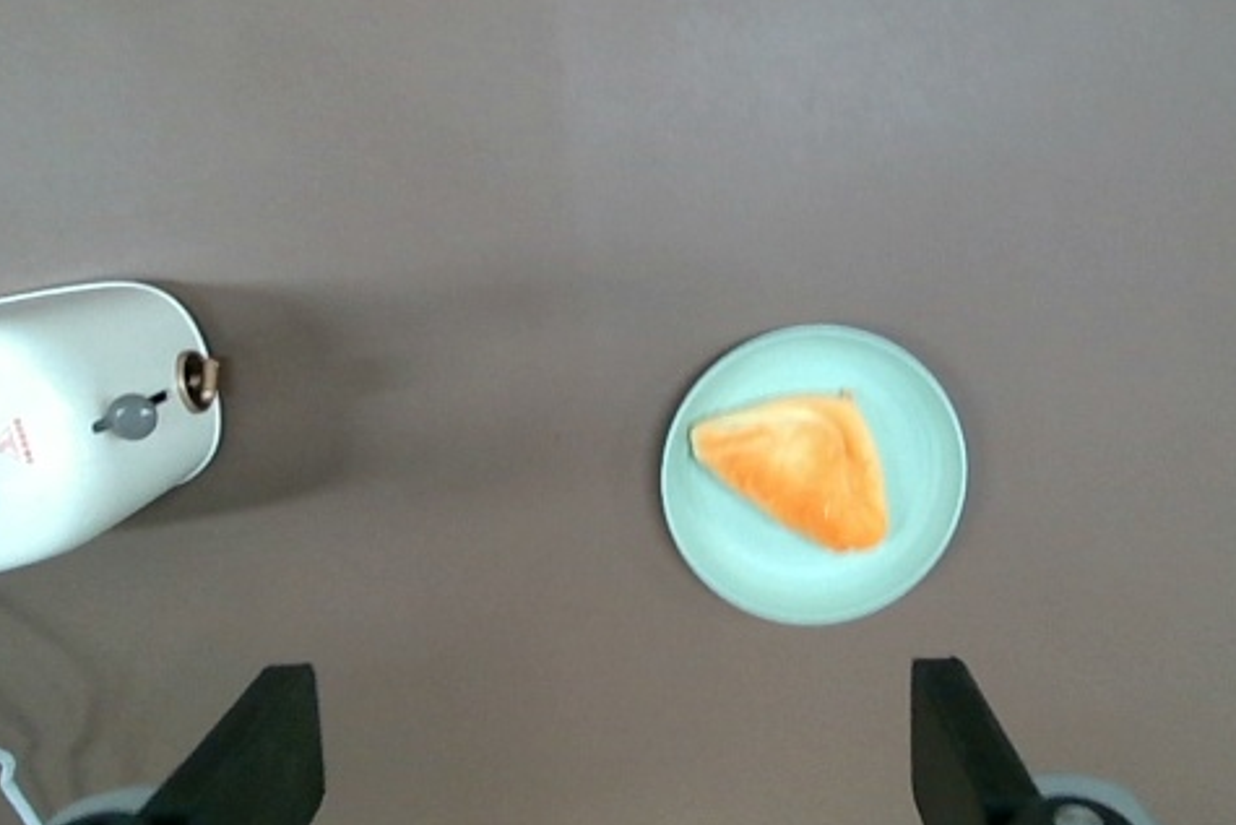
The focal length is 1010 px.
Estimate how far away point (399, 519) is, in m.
0.668
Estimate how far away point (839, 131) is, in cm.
64.2
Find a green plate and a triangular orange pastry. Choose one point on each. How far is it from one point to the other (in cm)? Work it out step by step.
Green plate: pixel (776, 576), depth ≈ 67.1 cm
Triangular orange pastry: pixel (794, 454), depth ≈ 63.1 cm
Offset in the image plane ≈ 8.8 cm
Depth offset = 67.1 - 63.1 = 4.0 cm
Distance = √(offset in the image plane² + depth offset²) = √(8.8² + 4.0²) = 9.7 cm
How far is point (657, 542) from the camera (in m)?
0.676
